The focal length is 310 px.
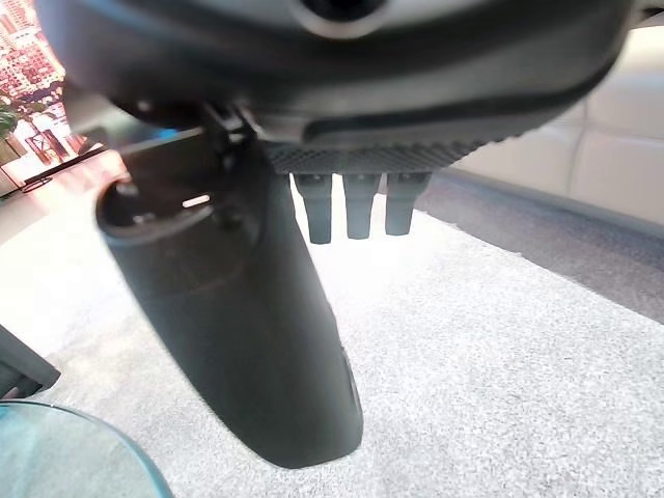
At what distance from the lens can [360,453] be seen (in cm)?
45.0

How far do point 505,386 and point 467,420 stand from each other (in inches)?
2.99

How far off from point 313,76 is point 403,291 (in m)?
0.639

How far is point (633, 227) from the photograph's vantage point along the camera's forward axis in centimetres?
54.6

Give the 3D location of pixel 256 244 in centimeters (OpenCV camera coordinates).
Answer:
(-1.5, -0.3, 6.4)

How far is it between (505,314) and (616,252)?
0.764 feet

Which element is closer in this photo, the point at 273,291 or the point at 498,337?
the point at 273,291

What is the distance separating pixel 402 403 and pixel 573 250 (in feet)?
1.419

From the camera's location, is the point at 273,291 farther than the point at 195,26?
Yes

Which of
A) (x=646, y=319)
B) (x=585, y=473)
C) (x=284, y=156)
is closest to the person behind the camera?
(x=284, y=156)

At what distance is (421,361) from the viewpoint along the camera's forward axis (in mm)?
525

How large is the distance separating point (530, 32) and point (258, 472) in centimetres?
58.2

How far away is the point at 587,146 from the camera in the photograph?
1.640ft

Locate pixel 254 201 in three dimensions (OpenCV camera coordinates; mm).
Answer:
(-15, -11, 63)

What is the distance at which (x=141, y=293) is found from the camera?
0.061 meters

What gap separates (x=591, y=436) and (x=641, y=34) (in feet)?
1.730

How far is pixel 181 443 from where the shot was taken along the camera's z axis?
0.565 metres

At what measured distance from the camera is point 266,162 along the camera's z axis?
0.214 feet

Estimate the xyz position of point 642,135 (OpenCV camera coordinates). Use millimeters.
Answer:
(433, -171, 431)

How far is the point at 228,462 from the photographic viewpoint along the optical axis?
509mm

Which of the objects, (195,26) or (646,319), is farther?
(646,319)

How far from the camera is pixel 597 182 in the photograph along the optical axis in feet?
1.713

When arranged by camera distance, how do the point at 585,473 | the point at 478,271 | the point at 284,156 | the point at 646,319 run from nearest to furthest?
the point at 284,156, the point at 585,473, the point at 646,319, the point at 478,271
